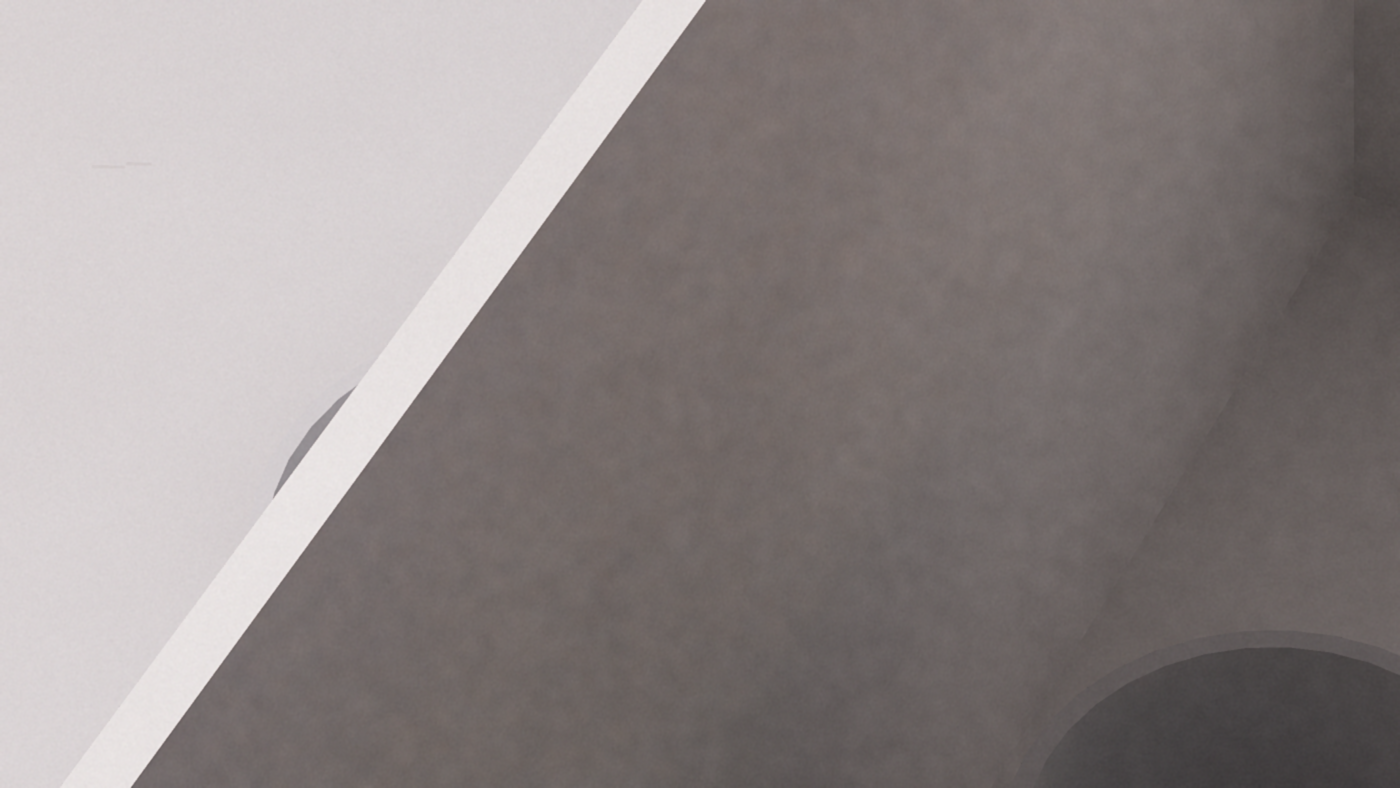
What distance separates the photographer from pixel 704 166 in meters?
0.71

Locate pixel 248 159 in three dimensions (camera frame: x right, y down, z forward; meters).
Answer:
(-0.078, -0.041, 0.991)

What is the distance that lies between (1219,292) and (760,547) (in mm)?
168

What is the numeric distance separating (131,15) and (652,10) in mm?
342

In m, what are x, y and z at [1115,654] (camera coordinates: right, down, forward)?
(0.065, 0.041, 0.897)

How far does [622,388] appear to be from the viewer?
0.70 meters

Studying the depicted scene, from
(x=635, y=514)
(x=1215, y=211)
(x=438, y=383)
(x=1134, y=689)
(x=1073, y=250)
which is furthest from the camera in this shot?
(x=1215, y=211)

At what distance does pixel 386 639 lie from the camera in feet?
2.18

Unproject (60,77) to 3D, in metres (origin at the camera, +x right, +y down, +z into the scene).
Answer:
(-0.112, -0.056, 1.009)

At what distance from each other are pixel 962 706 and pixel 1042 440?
0.04 m

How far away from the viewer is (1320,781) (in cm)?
79.9

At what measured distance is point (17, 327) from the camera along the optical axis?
96.9 cm

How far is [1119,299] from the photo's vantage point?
34.06 inches

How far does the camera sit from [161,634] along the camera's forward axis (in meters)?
0.92

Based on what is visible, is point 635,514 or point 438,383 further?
point 635,514

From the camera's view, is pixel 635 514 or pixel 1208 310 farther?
pixel 1208 310

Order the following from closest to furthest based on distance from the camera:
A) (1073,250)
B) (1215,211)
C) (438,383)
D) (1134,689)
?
1. (438,383)
2. (1134,689)
3. (1073,250)
4. (1215,211)

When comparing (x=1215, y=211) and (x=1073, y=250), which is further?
(x=1215, y=211)

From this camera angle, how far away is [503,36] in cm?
100.7

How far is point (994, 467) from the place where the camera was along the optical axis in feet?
2.75

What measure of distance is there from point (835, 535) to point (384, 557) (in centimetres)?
14.1

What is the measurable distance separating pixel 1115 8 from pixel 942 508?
2.99 inches

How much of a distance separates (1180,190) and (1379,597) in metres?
0.07
